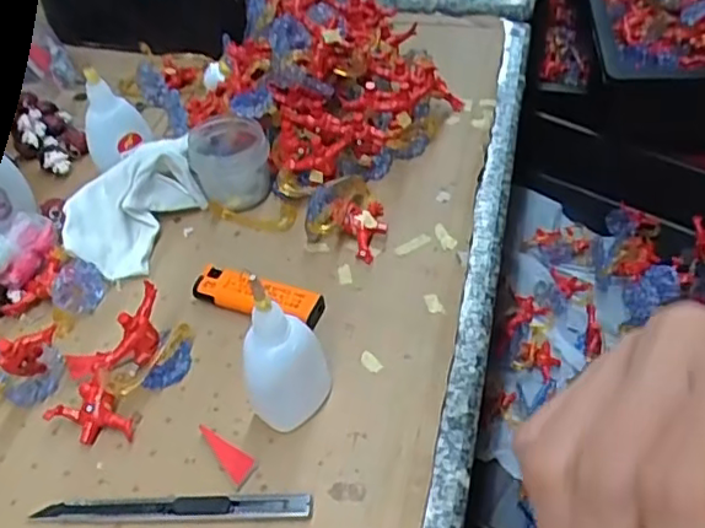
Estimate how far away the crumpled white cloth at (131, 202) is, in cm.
47.5
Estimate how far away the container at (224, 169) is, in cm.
49.3
